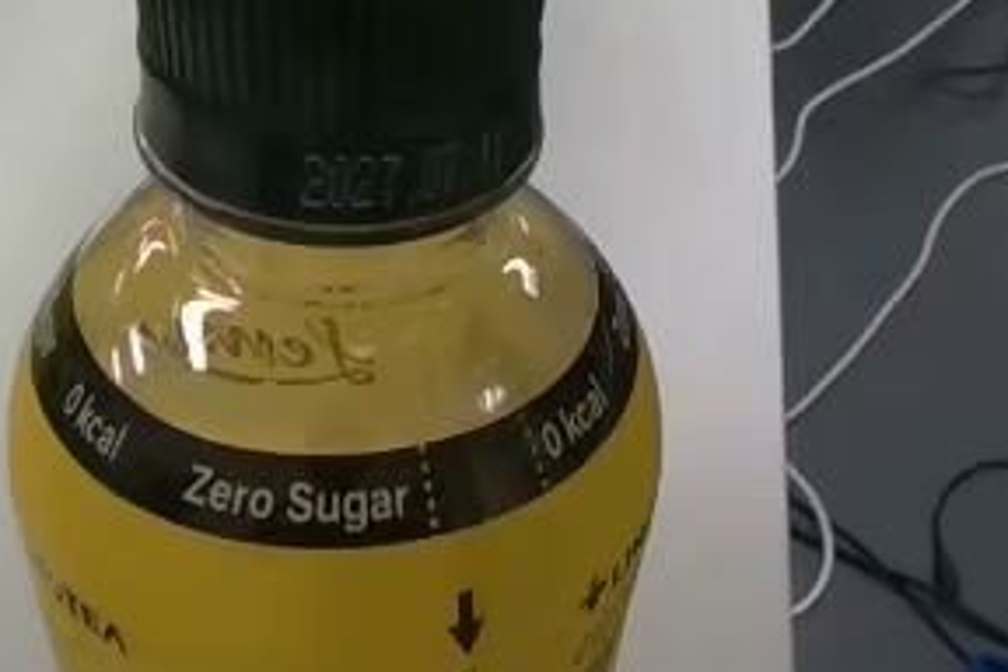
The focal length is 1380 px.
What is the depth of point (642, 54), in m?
0.491
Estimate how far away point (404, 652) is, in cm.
11.2
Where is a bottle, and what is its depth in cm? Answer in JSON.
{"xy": [334, 505], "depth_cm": 10.7}
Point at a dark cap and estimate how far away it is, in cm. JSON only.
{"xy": [313, 15], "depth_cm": 9.1}
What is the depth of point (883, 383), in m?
1.461
